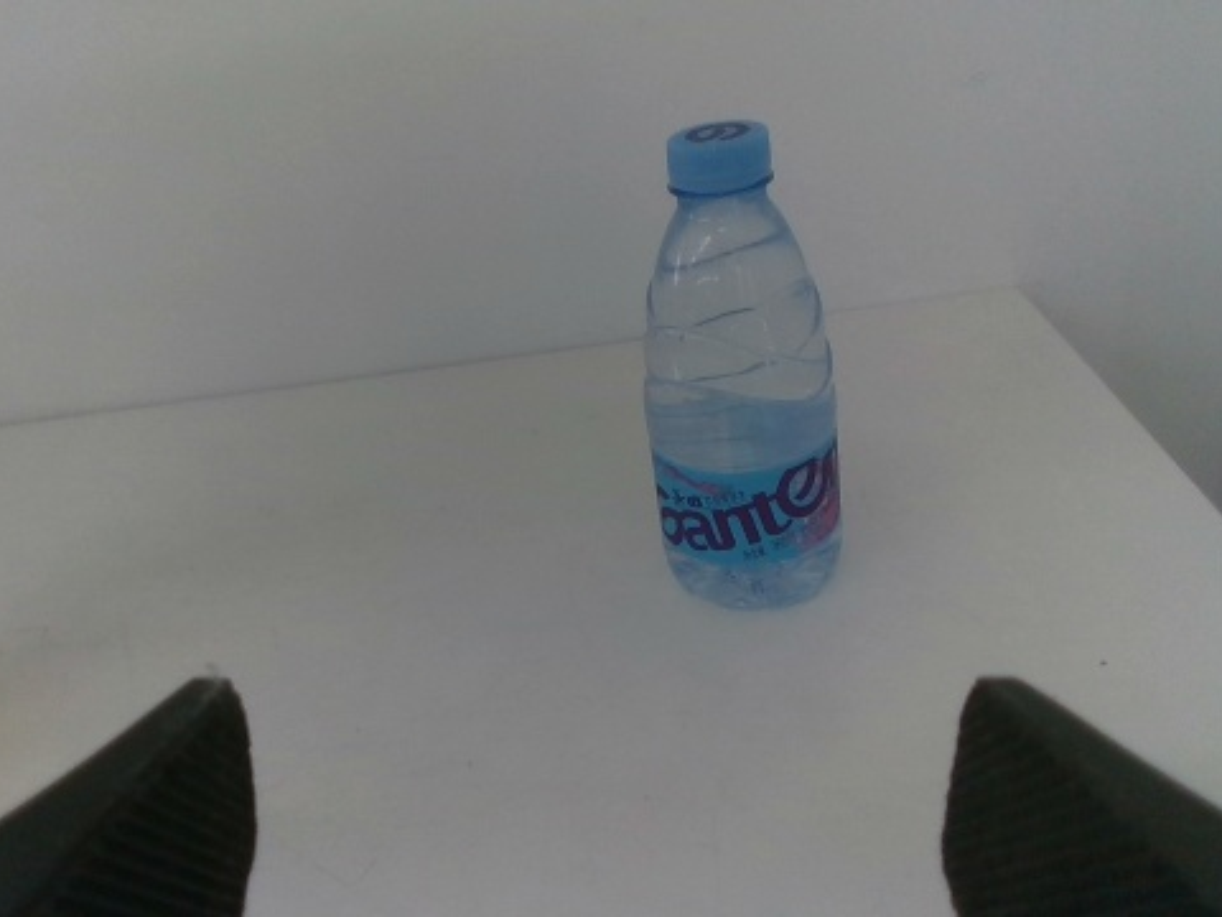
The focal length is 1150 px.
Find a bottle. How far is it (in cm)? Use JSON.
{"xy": [734, 345], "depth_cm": 36.7}
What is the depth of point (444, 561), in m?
0.47
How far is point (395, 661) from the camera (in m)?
0.42
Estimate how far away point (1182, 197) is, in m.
0.58
